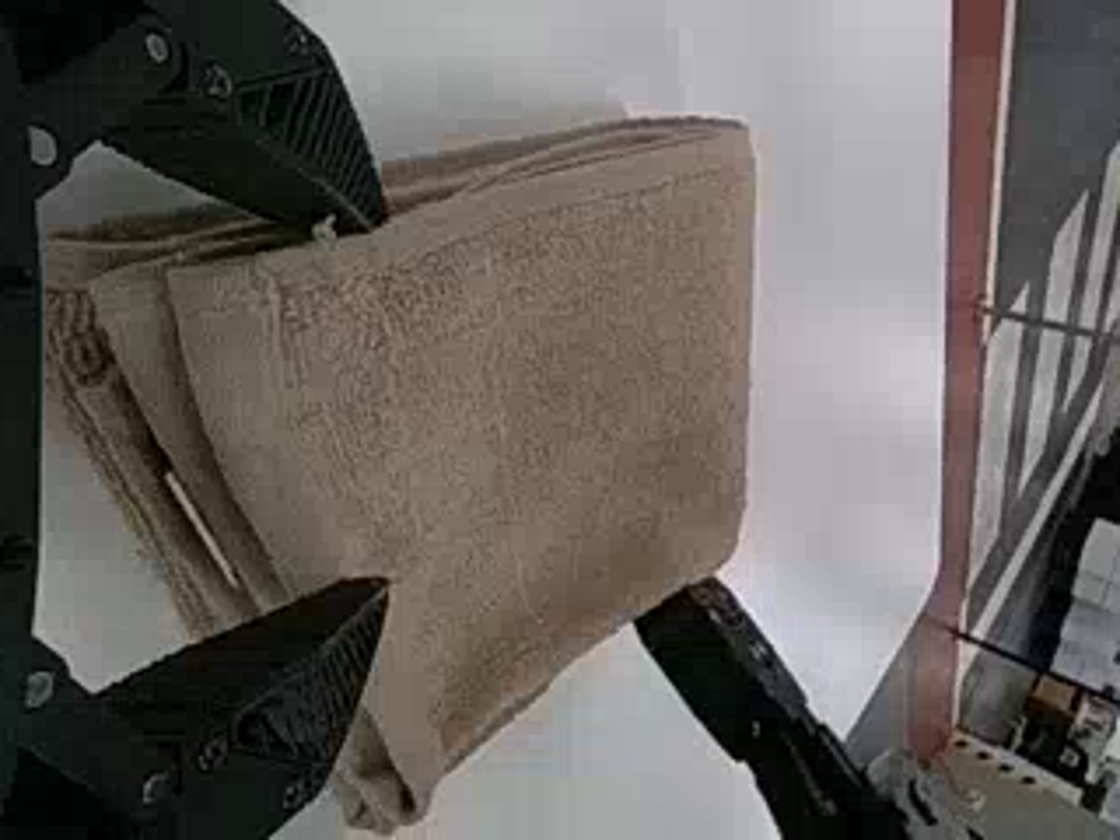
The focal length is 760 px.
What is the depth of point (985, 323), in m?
3.457
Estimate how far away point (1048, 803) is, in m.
5.410
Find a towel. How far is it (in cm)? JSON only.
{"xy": [425, 404], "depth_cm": 20.4}
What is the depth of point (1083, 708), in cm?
690.7
